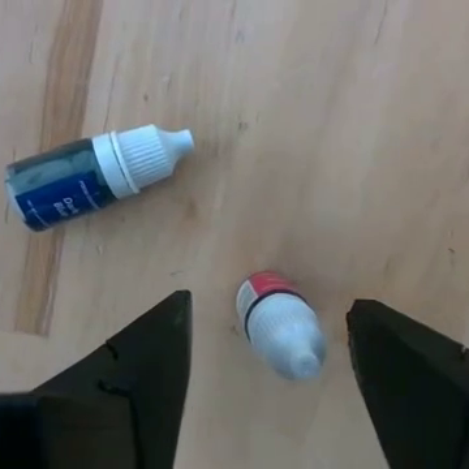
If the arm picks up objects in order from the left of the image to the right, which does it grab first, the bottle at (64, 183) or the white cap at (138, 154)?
the bottle

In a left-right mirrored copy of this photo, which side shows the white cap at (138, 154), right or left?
right

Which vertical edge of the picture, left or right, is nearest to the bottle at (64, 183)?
left

